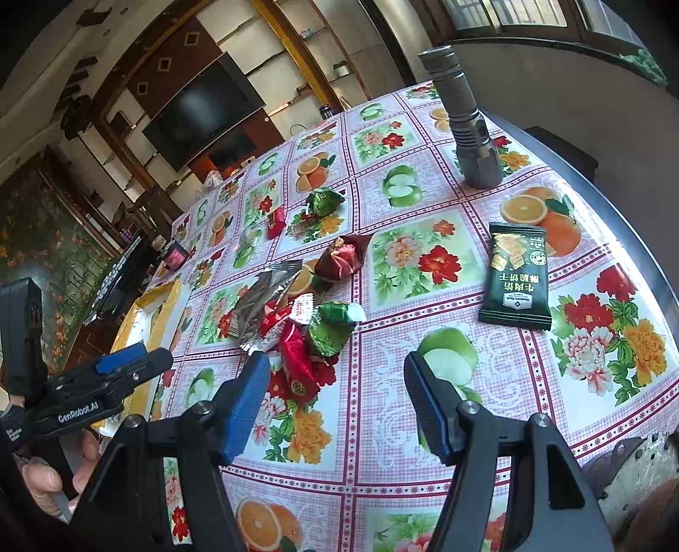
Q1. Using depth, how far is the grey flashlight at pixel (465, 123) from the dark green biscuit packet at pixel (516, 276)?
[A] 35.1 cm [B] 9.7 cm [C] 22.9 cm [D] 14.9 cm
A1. [D]

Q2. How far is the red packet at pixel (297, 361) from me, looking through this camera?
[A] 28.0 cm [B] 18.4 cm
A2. [B]

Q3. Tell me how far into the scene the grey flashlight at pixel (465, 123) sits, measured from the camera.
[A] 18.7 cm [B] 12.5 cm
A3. [A]

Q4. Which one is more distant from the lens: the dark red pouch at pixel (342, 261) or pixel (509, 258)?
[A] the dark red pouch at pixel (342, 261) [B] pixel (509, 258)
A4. [A]

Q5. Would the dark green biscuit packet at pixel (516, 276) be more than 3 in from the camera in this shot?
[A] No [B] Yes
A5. [B]

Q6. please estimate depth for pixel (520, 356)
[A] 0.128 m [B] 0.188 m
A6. [A]

